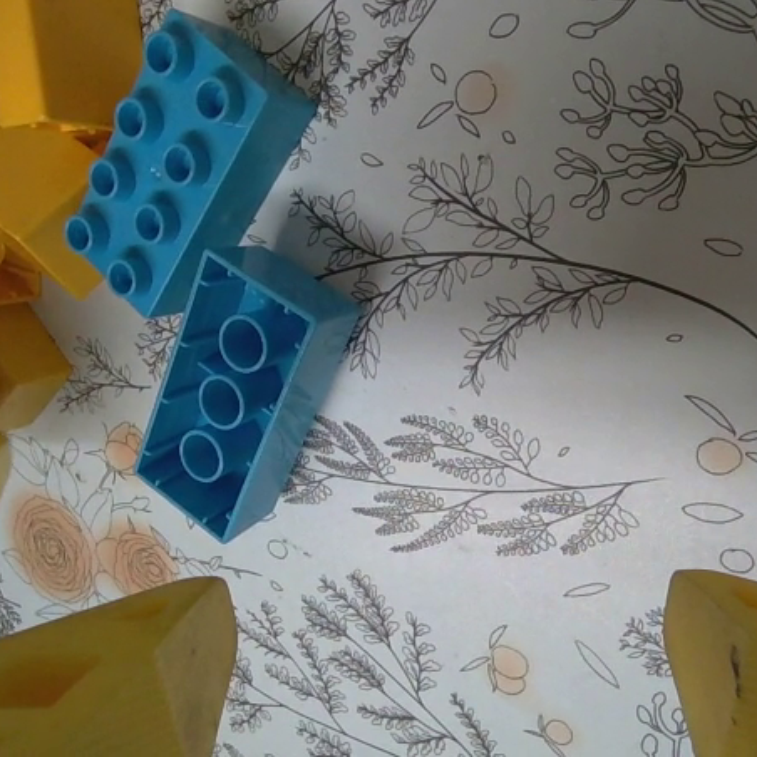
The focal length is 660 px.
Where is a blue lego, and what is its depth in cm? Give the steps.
Location: (208, 128)
Edge pixels: (109, 284), (248, 47)
Apparent size = sqrt((248 - 109)^2 + (284 - 47)^2) = 275 px
Actual size ≈ 6.4 cm
Distance from the camera = focal length * actual size / apparent size = 660 * 6.4 / 275 = 15.4 cm
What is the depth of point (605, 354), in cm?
13.6
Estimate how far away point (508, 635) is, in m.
0.159
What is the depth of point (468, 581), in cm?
16.0
